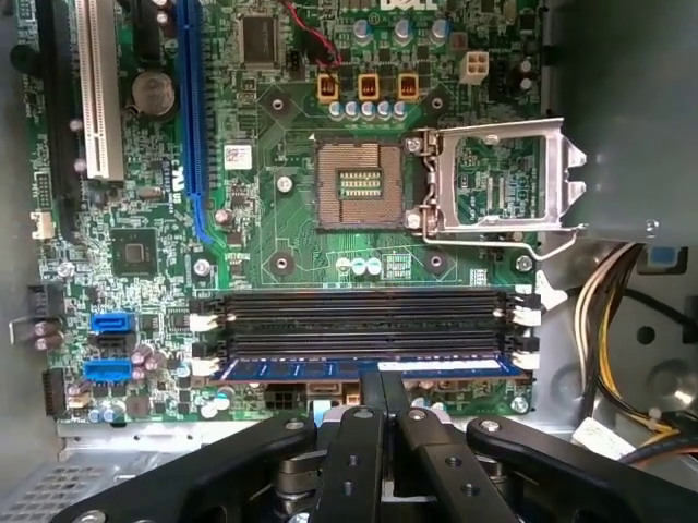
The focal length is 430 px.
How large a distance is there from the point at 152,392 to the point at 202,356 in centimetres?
4.4

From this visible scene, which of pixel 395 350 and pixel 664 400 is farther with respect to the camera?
pixel 664 400

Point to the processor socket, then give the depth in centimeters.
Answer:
(359,182), 20.4 centimeters

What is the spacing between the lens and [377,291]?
0.675ft

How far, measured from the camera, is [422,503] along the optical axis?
0.08 m

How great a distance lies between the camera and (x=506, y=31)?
19.7 cm

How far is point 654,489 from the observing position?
8.0cm

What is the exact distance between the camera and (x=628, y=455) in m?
0.18

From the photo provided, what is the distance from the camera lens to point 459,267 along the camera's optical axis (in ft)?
0.69

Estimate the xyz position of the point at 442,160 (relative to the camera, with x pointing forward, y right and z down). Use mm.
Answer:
(197, 42, -49)

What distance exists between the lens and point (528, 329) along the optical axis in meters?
0.20

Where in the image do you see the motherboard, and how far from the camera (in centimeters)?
(273, 218), 20.6 centimeters

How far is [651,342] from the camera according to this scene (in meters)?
0.23

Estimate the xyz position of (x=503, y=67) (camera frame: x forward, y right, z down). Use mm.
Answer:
(197, 71, -92)

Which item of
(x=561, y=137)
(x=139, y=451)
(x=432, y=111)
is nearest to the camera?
(x=561, y=137)

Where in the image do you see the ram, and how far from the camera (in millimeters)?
(457, 368), 188 millimeters

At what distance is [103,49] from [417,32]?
5.54 inches

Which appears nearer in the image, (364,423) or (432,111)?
(364,423)

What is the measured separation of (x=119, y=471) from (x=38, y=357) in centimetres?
6.8
